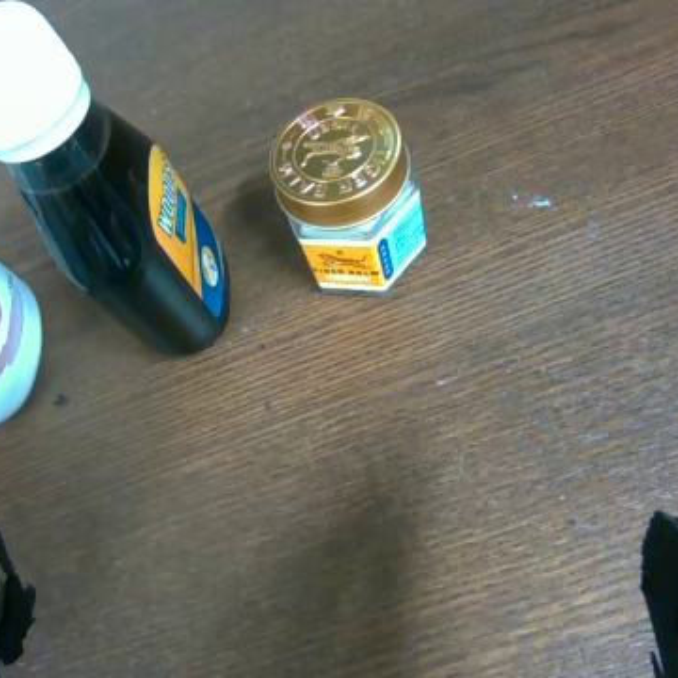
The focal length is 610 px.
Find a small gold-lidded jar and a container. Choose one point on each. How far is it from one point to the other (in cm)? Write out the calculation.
Small gold-lidded jar: at (341, 172), depth ~ 16.7 cm
Container: at (125, 226), depth ~ 16.1 cm
Offset in the image plane ~ 6.0 cm
Depth offset = 16.7 - 16.1 = 0.6 cm
Straight-line distance = sqrt(offset in the image plane**2 + depth offset**2) = sqrt(6.0**2 + 0.6**2) = 6.0 cm
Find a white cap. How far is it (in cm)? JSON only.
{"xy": [2, 81], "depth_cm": 12.7}
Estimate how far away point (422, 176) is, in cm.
22.4
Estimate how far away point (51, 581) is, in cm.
19.2
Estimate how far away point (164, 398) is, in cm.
21.1
